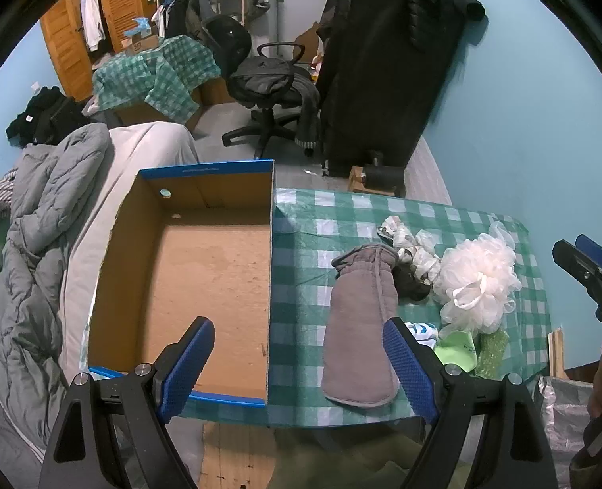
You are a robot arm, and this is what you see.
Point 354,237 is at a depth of 40.7 cm.
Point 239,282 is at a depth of 35.5 cm.
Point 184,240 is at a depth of 38.0 cm.
